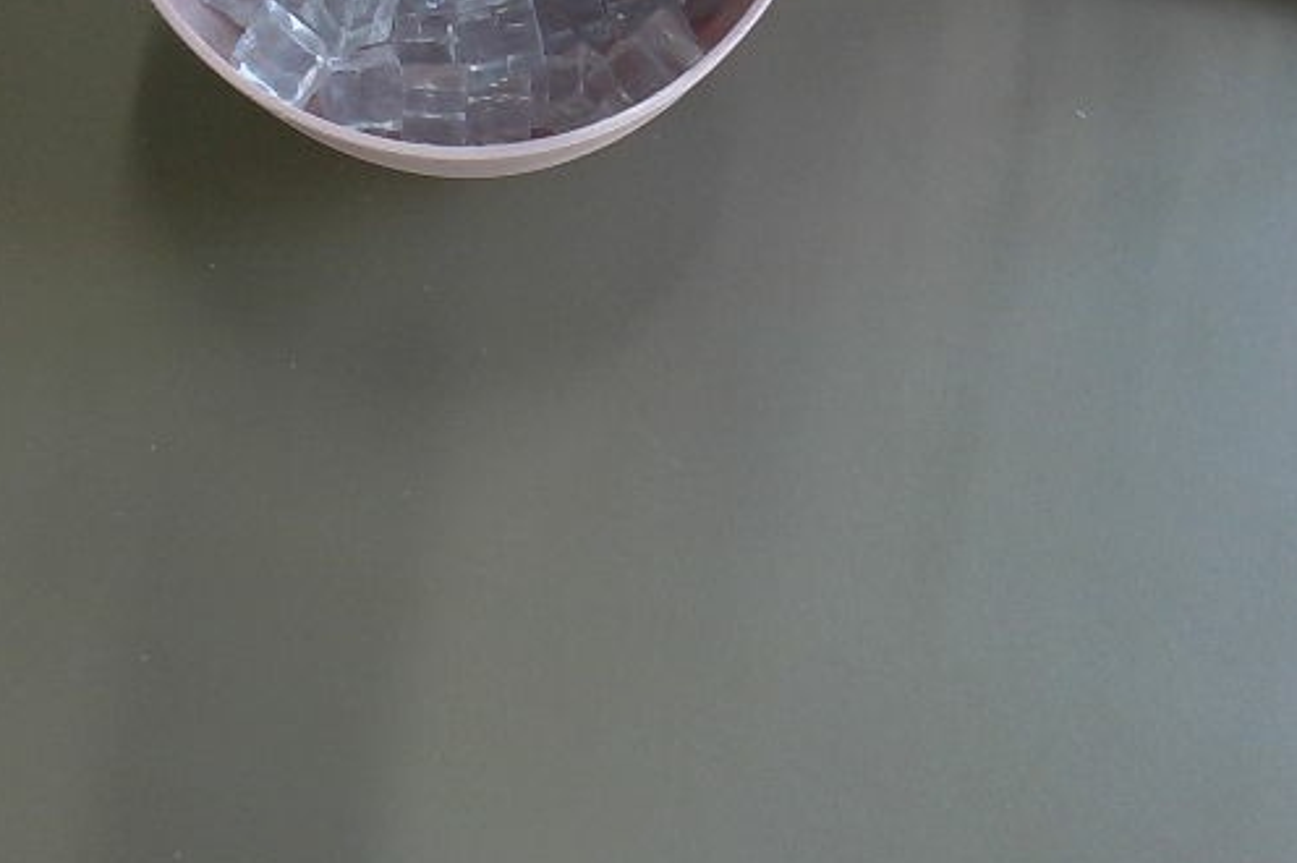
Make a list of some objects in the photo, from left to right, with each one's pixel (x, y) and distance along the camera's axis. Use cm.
- clear ice cube: [364, 90], 36.3 cm
- clear ice cube: [419, 37], 36.4 cm
- clear ice cube: [435, 92], 36.5 cm
- clear ice cube: [500, 105], 36.4 cm
- clear ice cube: [581, 87], 35.9 cm
- clear ice cube: [662, 45], 35.1 cm

